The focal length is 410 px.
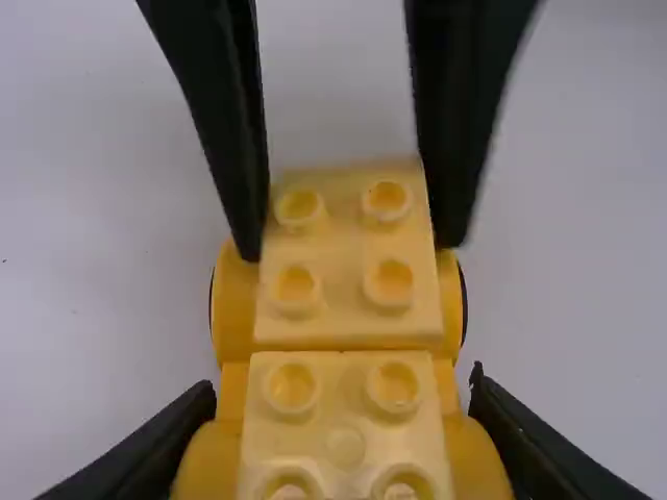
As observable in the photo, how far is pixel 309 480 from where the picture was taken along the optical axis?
5.8cm

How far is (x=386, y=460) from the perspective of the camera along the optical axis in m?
0.059

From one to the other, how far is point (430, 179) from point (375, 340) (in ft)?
0.113

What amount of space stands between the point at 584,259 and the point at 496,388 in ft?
0.264

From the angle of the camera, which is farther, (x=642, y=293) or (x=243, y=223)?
(x=642, y=293)

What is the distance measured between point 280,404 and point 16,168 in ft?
0.533

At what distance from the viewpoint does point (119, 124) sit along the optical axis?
6.95 inches

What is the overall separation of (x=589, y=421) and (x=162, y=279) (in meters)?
0.129

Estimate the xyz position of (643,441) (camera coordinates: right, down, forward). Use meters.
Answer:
(0.077, 0.048, 0.103)

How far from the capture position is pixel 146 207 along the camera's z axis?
14.7 centimetres

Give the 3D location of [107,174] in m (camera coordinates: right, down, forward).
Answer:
(-0.091, -0.031, 0.157)

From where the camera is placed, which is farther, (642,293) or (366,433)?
(642,293)

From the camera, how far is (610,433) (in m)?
0.104

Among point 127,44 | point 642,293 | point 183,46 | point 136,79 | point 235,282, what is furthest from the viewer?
point 127,44

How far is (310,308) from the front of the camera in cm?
6.9

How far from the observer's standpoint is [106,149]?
0.166 meters

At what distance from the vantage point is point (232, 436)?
0.069 metres

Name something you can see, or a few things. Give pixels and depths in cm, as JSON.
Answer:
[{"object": "studded brick", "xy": [349, 251], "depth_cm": 7.6}]
